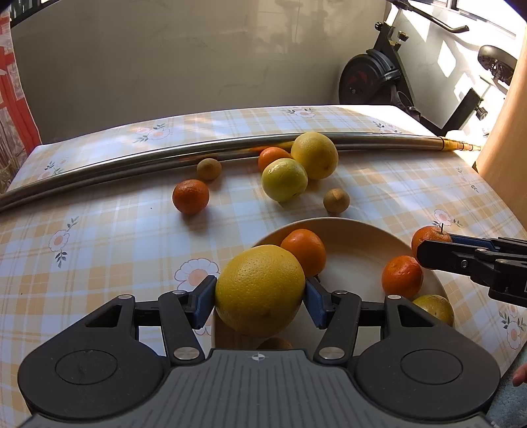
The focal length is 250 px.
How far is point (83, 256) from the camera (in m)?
0.205
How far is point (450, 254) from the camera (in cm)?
12.0
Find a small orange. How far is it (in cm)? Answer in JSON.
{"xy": [302, 243], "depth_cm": 19.0}
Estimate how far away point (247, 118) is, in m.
0.409
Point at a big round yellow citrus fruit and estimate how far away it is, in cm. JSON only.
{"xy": [260, 285], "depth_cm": 12.3}
